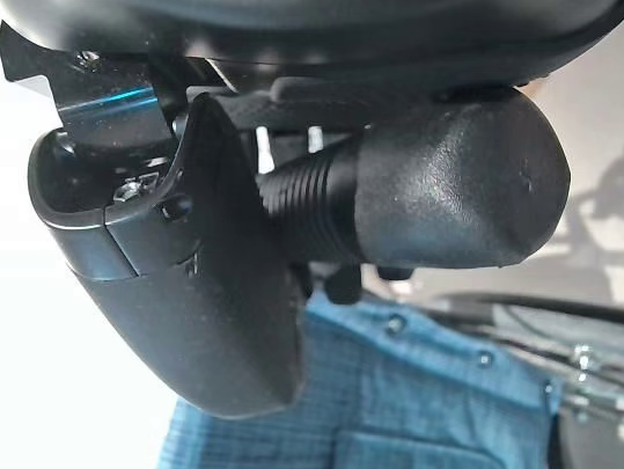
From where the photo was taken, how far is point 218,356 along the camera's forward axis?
0.066 metres

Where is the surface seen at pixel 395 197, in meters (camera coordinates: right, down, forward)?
(0.015, -0.007, 0.064)

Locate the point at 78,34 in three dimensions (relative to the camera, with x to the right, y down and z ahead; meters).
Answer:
(-0.032, -0.027, 0.046)

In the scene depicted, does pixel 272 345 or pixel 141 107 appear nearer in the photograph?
pixel 141 107

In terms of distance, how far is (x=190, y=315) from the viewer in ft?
0.195

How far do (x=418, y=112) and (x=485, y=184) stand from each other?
17 millimetres

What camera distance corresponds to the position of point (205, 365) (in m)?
0.067

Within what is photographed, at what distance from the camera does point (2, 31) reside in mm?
48

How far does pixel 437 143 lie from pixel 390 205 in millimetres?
13

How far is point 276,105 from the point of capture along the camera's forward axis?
2.87 inches

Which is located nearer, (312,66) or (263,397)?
(312,66)

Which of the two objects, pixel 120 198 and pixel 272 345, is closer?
pixel 120 198

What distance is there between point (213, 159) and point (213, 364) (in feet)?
0.129

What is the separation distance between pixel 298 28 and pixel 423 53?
0.74 inches

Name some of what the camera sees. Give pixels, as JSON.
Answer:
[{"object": "blue cloth", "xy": [389, 441]}]

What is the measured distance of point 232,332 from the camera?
0.210 feet

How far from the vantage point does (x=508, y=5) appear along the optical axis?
1.78 inches

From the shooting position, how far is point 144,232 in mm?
51
